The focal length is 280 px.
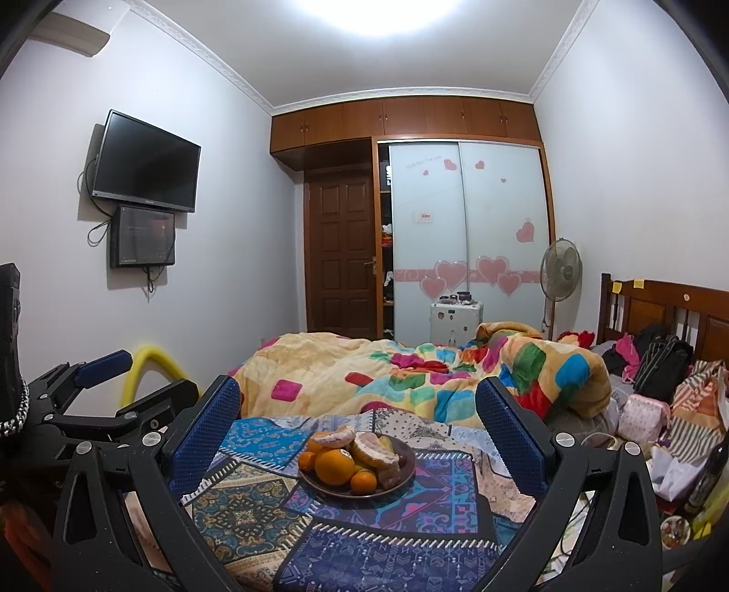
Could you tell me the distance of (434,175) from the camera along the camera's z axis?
2.127m

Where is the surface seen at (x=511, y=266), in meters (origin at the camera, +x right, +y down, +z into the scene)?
(1.271, -0.294, 2.044)

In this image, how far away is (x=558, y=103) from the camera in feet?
4.343

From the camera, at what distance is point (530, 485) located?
0.065m

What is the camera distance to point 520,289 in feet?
6.693

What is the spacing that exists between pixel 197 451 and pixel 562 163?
2514 millimetres

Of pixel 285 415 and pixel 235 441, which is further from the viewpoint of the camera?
pixel 285 415

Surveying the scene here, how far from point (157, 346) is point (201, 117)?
1.498m

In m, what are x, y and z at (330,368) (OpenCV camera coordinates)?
(-0.091, 0.235, 0.984)

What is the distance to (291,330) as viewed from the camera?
2.982 meters

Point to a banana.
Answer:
[386,442]

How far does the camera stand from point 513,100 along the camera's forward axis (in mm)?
1787

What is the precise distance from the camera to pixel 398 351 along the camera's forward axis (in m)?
1.243

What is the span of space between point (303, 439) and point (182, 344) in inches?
51.53

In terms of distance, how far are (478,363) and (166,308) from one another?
1613 millimetres

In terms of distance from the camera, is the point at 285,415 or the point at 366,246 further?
the point at 366,246

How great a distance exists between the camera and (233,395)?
0.108 m
